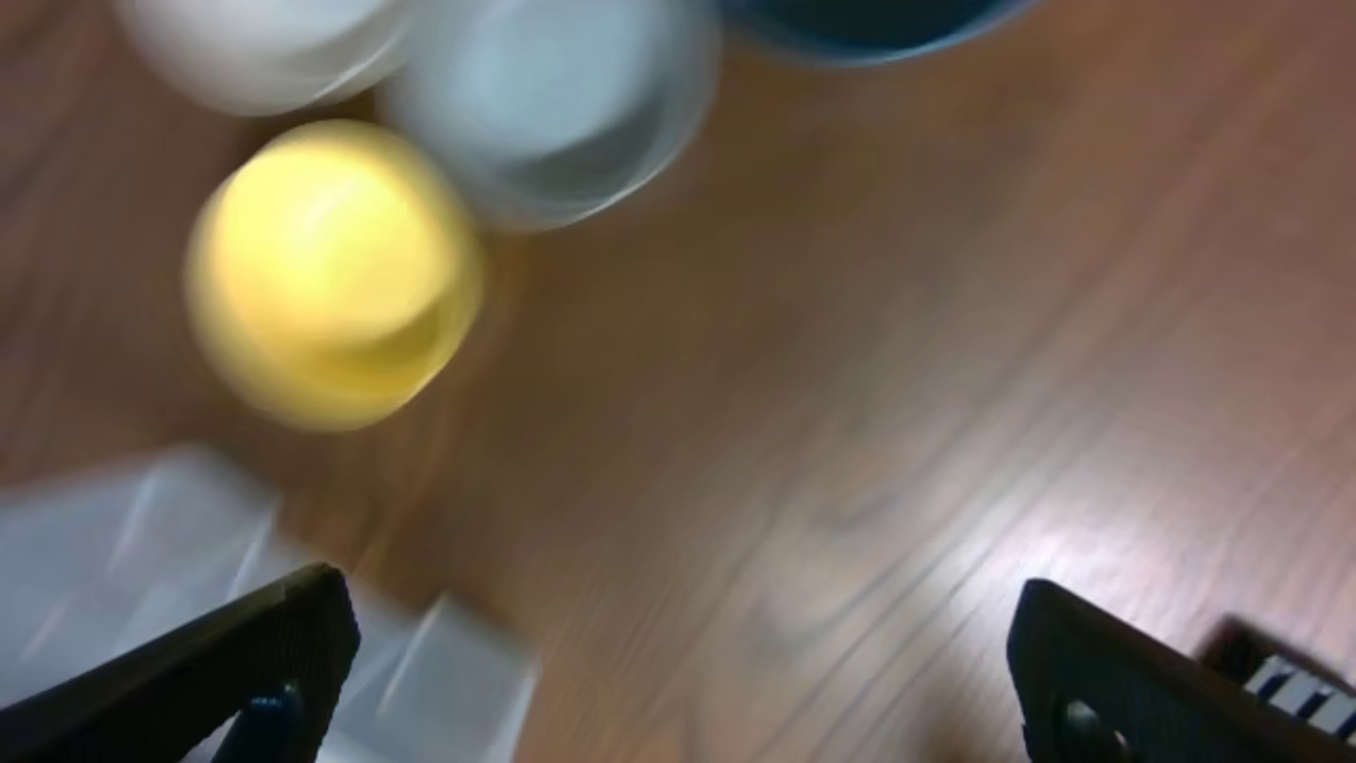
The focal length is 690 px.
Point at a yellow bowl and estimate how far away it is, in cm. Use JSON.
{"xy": [331, 276], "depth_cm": 34.2}
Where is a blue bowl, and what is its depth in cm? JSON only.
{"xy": [854, 32], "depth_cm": 28.2}
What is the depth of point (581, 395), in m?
0.34
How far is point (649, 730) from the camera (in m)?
0.38
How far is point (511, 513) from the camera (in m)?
0.36
